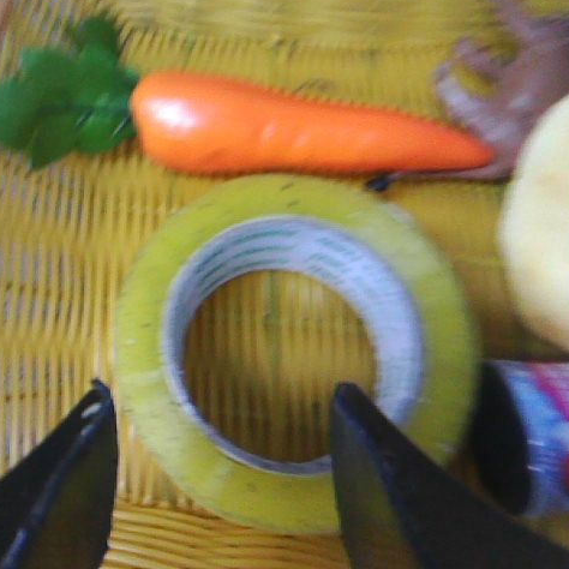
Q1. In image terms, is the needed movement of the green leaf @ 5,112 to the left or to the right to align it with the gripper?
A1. Right.

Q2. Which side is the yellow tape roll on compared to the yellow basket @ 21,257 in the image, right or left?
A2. Right.

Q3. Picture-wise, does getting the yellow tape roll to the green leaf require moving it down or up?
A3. Up.

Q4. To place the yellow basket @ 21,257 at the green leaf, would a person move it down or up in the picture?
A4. Up.

